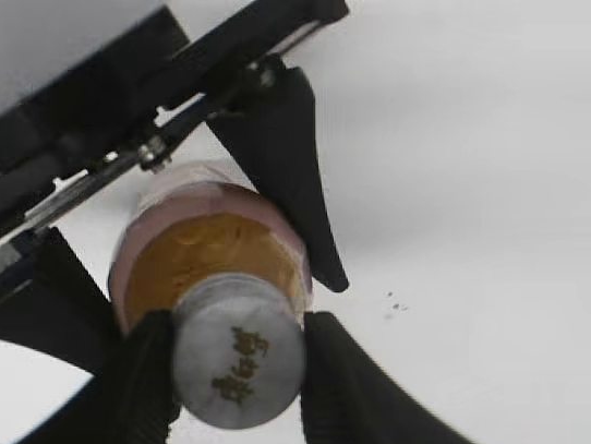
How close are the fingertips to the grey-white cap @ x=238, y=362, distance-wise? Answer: 1.4 centimetres
